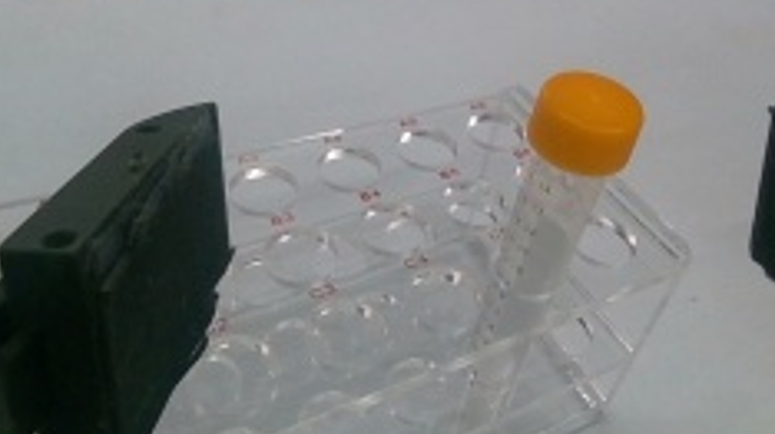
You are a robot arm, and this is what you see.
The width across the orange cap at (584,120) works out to 0.8 in.
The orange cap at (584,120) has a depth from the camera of 5.3 in.
